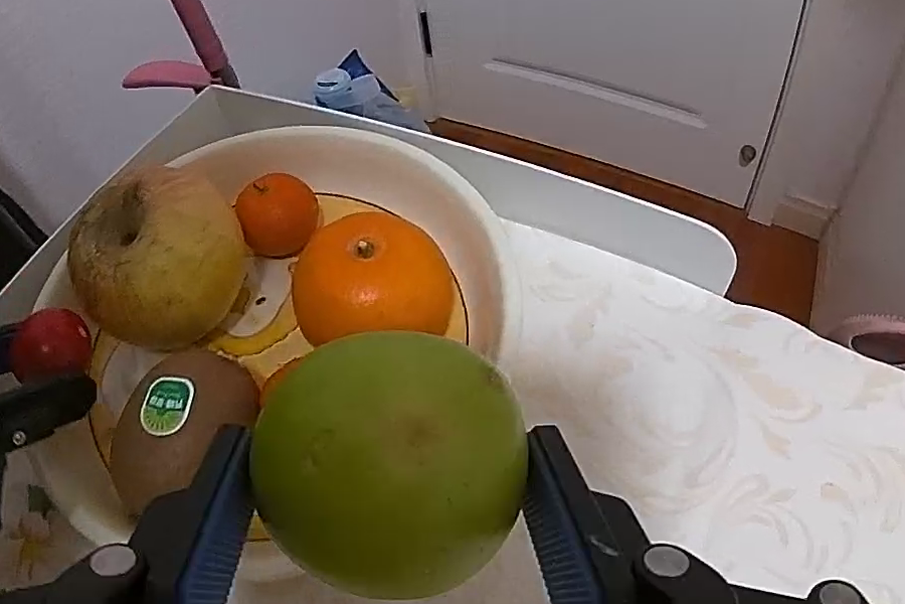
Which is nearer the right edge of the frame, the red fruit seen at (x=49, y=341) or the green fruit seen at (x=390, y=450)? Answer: the green fruit
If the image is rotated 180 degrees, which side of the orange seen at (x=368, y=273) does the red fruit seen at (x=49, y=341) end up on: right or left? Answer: right
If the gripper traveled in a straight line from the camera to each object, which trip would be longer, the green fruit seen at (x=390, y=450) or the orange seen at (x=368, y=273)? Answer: the orange
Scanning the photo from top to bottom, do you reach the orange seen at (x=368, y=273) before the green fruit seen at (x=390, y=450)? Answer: yes
